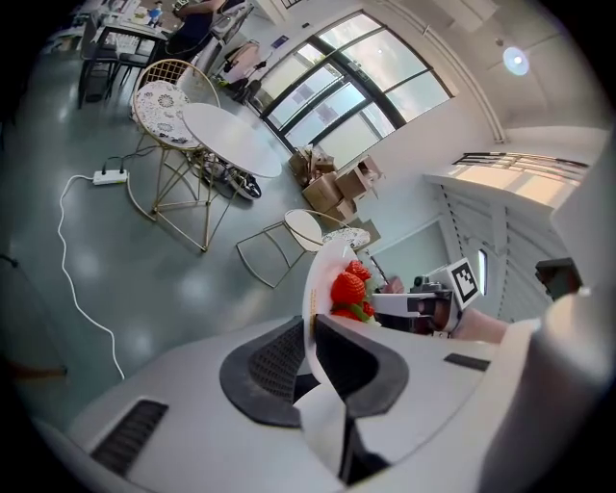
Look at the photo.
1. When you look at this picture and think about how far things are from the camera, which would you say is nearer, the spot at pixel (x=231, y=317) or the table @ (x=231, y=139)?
the table @ (x=231, y=139)
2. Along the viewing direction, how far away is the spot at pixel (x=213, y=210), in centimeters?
98.6 centimeters
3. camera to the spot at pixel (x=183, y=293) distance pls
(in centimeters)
60.3 centimeters
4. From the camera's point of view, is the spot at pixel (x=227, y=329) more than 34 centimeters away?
yes
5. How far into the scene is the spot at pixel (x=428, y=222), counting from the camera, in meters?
3.103 meters
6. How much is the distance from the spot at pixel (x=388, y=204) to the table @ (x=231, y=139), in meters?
3.589 meters
